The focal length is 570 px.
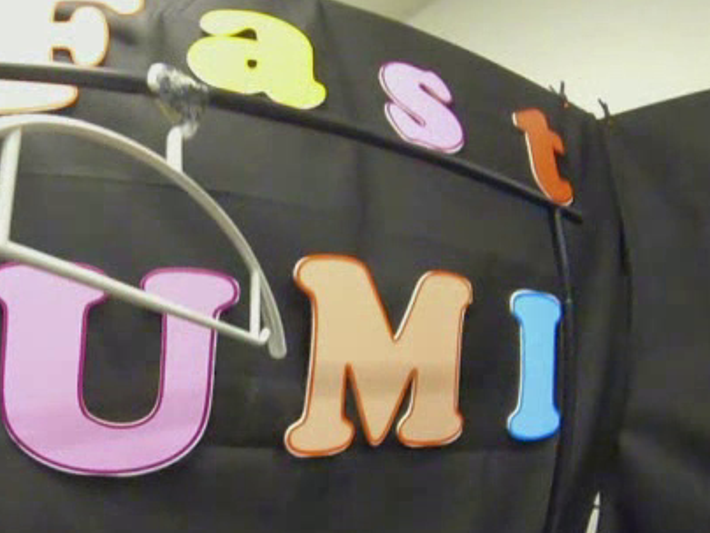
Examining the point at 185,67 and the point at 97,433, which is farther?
the point at 185,67

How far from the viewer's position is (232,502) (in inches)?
24.34

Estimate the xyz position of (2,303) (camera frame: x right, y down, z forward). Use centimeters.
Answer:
(-39.5, 3.7, 54.5)

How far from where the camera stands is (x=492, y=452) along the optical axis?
86.0cm

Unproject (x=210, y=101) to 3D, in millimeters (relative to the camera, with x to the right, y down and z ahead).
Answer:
(-86, -128, 358)

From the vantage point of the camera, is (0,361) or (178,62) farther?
(178,62)

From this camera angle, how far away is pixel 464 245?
3.063 ft

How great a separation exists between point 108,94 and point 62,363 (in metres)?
0.429

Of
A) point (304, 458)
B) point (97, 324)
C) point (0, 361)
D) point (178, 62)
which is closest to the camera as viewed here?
point (0, 361)

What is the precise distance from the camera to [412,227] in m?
0.881

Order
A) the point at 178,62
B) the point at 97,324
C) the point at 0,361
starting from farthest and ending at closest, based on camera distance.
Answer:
the point at 178,62
the point at 97,324
the point at 0,361

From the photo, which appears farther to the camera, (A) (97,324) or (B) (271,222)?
(B) (271,222)

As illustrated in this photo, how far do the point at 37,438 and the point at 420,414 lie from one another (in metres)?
0.522

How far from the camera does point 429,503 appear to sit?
2.512 feet

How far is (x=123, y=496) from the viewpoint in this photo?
1.802 feet

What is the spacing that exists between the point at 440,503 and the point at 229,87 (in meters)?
0.760

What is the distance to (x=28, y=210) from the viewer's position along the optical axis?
1.968ft

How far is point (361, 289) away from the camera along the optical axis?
2.525 ft

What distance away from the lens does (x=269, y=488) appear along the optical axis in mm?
648

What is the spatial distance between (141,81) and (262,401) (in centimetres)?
47.4

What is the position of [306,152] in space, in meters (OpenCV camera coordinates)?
(-0.060, -0.191, 0.827)

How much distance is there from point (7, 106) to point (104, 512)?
613mm

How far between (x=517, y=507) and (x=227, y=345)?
0.580m
